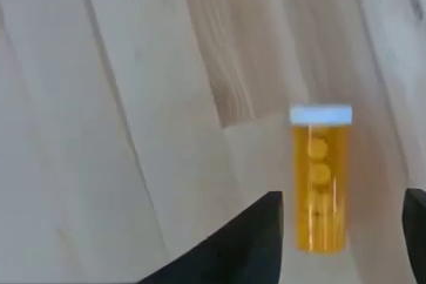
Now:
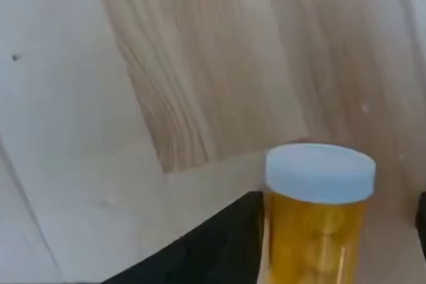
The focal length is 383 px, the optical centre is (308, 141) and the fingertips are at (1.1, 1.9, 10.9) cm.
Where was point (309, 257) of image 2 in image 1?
[313, 177]
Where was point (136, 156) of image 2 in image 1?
[204, 111]
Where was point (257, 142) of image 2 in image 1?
[280, 108]
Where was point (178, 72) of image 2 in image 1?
[232, 55]
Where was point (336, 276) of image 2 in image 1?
[332, 191]
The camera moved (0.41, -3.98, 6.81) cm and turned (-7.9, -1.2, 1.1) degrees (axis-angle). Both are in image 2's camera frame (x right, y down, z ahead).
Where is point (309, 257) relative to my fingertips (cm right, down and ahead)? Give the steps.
Same point in image 1: (313, 177)
Lens distortion: small
Corrected for the turn = (313, 177) rotated by (7.9, 1.2, -1.1) degrees = (321, 124)
Parallax in y = 124 - 257 = -133 px
Pixels from centre = 124 - 141 = -17 px
Depth = (focal length * move down - pixels from centre * move ahead) / parallax = (383 * (-3.98) - (-17) * 6.81) / (-133) = (-1524.34 - (-115.77)) / (-133) = -1408.57 / (-133) = 10.6 cm
Right of the camera = (x - centre x) * depth / focal length = (309 - 308) * 10.6 / 383 = 0.0 cm
Down from the camera = (y - centre y) * depth / focal length = (257 - 141) * 10.6 / 383 = 3.2 cm
From the fingertips = (right, down, depth) - fingertips = (0.0, 3.2, 10.6) - (1.1, 1.9, 10.9) = (-1.1, 1.3, -0.3) cm
Between the fingers? maybe
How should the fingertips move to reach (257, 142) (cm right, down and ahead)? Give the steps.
Same point in image 1: (280, 108)
Lens distortion: small
Corrected for the turn = (280, 108) rotated by (7.9, 1.2, -1.1) degrees = (286, 54)
Parallax in y = 54 - 142 = -88 px
Pixels from centre = 54 - 141 = -87 px
Depth = (focal length * move down - pixels from centre * move ahead) / parallax = (383 * (-3.98) - (-87) * 6.81) / (-88) = (-1524.34 - (-592.47)) / (-88) = -931.87 / (-88) = 10.6 cm
Right of the camera = (x - centre x) * depth / focal length = (257 - 308) * 10.6 / 383 = -1.4 cm
Down from the camera = (y - centre y) * depth / focal length = (142 - 141) * 10.6 / 383 = 0.0 cm
From the fingertips = (right, down, depth) - fingertips = (-1.4, 0.0, 10.6) - (1.1, 1.9, 10.9) = (-2.5, -1.9, -0.3) cm
Between the fingers? no
